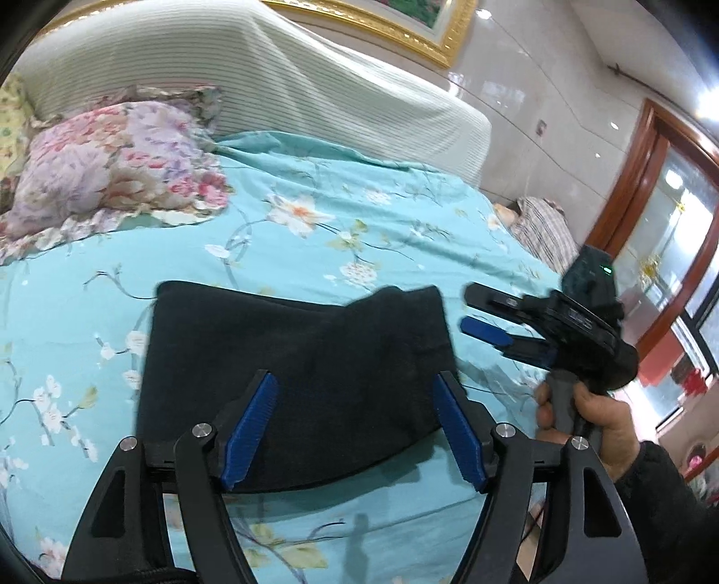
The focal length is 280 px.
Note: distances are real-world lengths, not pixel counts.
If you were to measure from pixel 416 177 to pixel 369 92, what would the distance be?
253mm

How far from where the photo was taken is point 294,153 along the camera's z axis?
1.735 ft

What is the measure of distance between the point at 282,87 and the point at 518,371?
63.3 cm

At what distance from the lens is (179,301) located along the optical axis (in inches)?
6.94

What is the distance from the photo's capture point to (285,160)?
48.5cm

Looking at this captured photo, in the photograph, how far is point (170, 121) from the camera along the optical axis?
1.015ft

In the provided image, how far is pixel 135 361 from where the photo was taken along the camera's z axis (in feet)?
0.606

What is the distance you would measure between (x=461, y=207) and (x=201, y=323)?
710 mm

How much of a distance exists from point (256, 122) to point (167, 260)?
0.355 metres

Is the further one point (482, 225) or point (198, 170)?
point (482, 225)

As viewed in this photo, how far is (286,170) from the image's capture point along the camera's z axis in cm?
47.7

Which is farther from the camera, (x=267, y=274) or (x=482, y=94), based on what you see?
(x=482, y=94)

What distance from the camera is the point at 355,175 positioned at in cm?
57.5

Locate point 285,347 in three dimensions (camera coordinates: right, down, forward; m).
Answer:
(-0.045, 0.030, 0.177)

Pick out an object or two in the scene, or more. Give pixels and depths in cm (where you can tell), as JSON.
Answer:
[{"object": "teal flowered bedsheet", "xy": [314, 243], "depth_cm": 39.5}, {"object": "striped cream headboard", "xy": [269, 85], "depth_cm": 40.0}, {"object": "striped cloth", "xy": [544, 224], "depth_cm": 124.2}, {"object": "black pants", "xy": [297, 360], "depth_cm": 16.9}, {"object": "pink flowered pillow", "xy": [108, 166]}]

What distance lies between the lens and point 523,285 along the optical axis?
47.8 centimetres

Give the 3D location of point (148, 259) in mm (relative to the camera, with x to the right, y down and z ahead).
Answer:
(-247, -50, 263)

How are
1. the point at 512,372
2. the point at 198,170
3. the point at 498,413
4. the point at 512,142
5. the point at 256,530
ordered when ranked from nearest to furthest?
the point at 256,530 < the point at 498,413 < the point at 512,372 < the point at 198,170 < the point at 512,142
